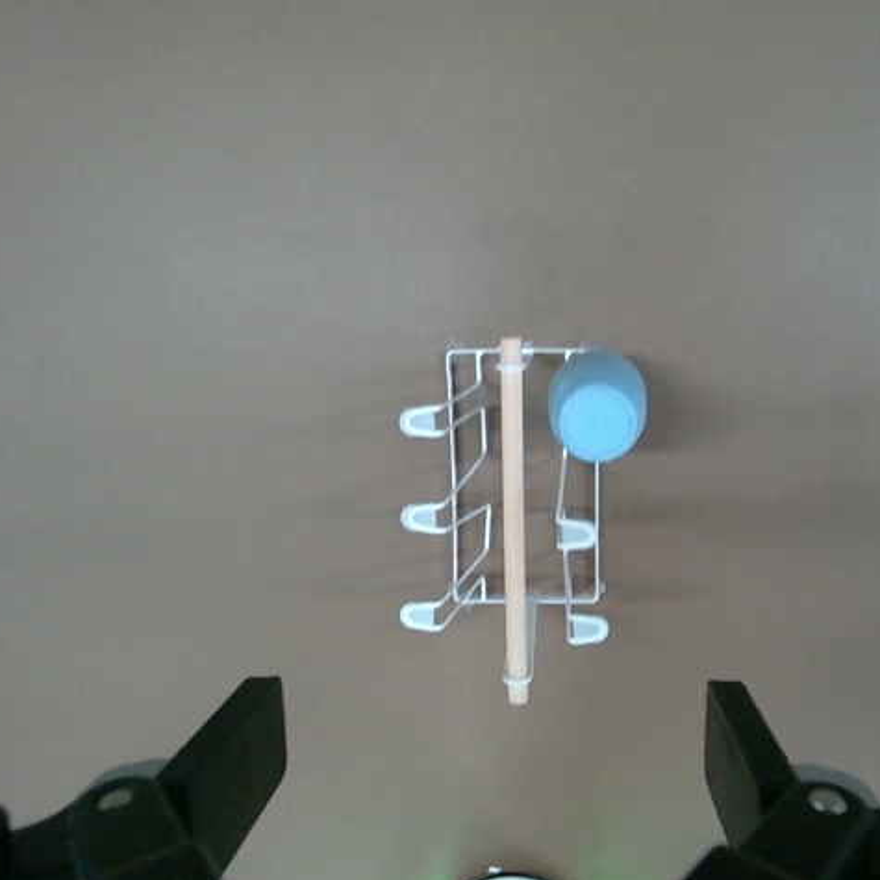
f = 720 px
1. The gripper needs to line up with the cup; what side-to-side move does that take?
48 millimeters right
2. Along the approach axis only, how far from the fingertips to the cup?
314 millimeters
3. To point directly at the cup, which way does the arm need to shift in the wrist camera view, upward or downward?
up
